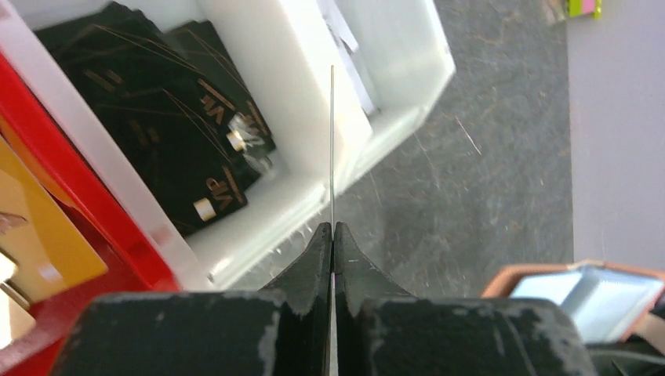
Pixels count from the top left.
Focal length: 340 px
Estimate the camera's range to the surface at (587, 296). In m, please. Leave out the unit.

0.223

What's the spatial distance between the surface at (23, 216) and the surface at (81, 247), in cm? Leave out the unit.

2.6

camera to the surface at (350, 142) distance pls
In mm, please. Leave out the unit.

197

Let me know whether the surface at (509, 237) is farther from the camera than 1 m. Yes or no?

No

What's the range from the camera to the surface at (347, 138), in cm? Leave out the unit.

19.5

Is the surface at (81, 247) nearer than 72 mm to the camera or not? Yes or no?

No

